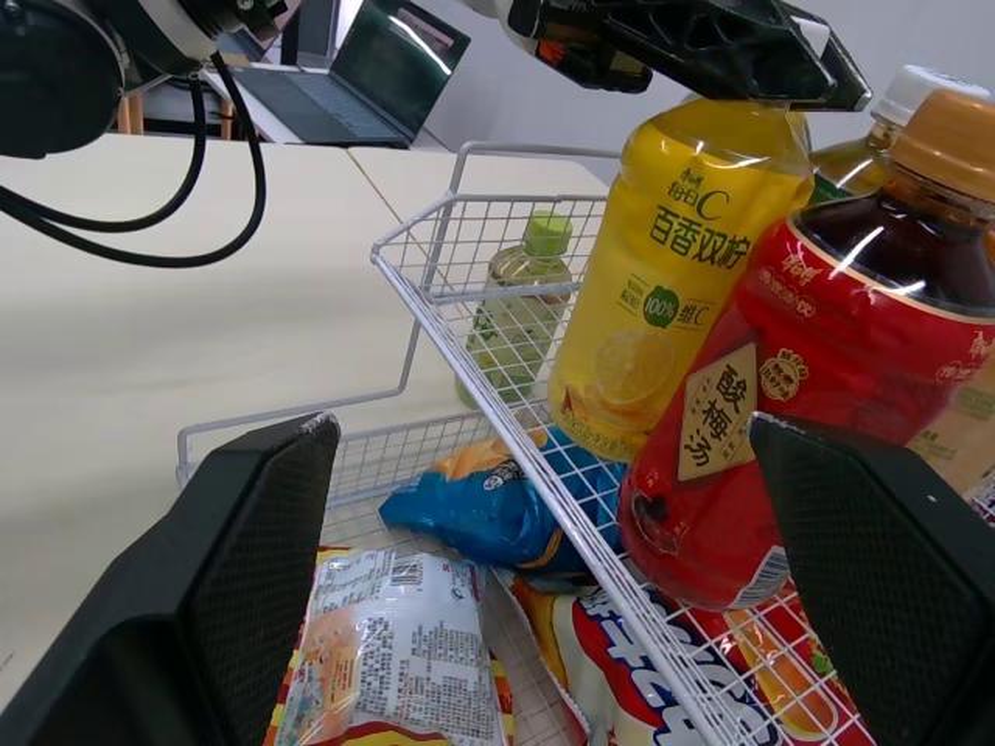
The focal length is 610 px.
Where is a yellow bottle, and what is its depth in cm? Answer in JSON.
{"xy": [712, 170], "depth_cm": 17.2}
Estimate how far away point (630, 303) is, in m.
0.207
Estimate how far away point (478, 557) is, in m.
0.314
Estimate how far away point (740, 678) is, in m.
0.241
